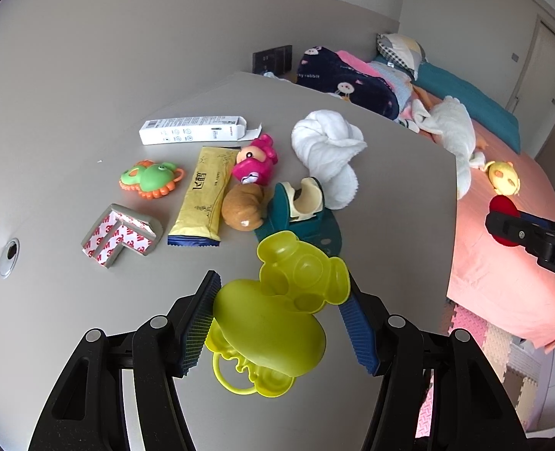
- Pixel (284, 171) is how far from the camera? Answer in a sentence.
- I'd say 0.263 meters.
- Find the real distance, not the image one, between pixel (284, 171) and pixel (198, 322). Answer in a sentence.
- They're about 0.209 meters apart.
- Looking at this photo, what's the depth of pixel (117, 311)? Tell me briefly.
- Roughly 0.158 meters.
